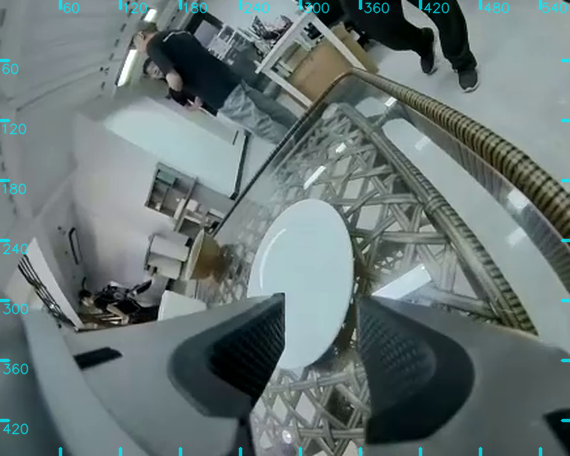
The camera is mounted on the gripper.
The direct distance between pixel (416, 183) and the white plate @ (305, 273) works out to 12.1 centimeters.
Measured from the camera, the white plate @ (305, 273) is 18.1 centimeters away.
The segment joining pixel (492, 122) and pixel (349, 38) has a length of 121.1 centimeters.
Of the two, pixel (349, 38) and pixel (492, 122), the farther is pixel (349, 38).
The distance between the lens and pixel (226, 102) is 111.4 centimeters.
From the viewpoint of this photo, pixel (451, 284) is 8.3 centimeters away.
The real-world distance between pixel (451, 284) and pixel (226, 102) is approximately 140.1 centimeters.
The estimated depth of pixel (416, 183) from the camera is 11.6 centimeters.
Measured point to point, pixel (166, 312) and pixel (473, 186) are 44.1 centimeters apart.
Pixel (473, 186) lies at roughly 8.2 centimeters from the camera.
